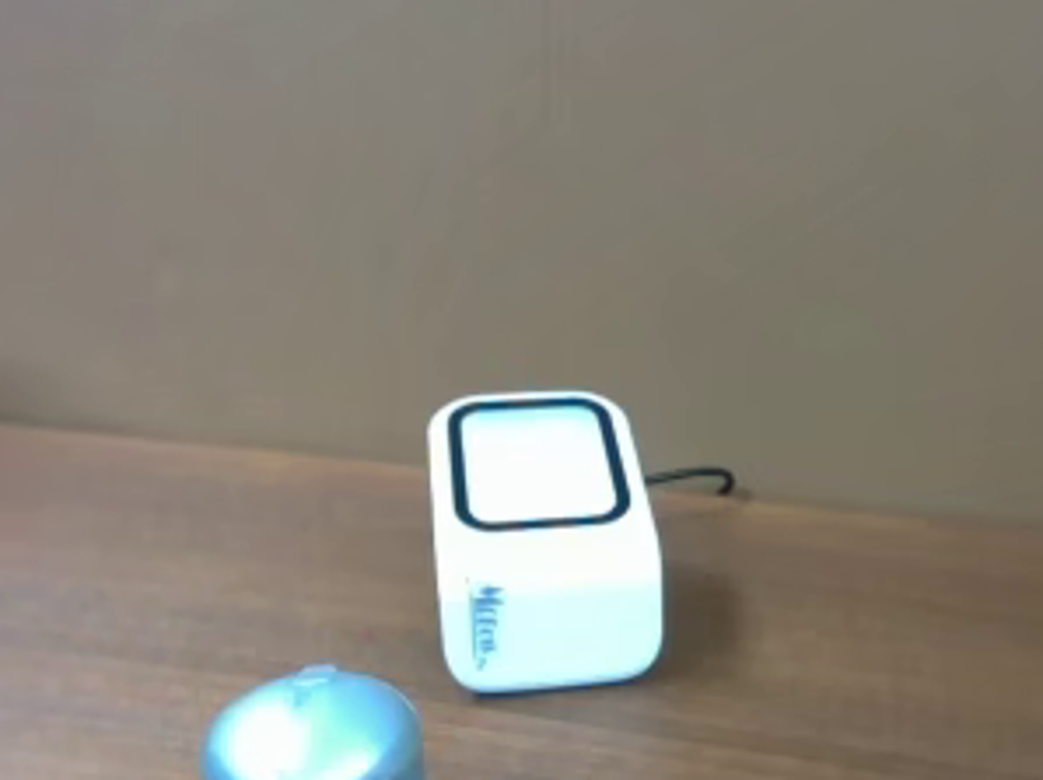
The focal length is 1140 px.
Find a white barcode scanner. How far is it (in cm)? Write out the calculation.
Position in the image: (544, 529)
Opposite edges: (435, 548), (654, 531)
Size in pixels = √((654 - 435)² + (548 - 531)²) = 220 px
True size ≈ 9.0 cm
Distance = focal length × true size / size in pixels = 1140 × 9.0 / 220 = 46.6 cm
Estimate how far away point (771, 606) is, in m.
0.54
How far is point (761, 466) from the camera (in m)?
0.65
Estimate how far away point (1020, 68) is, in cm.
53.6
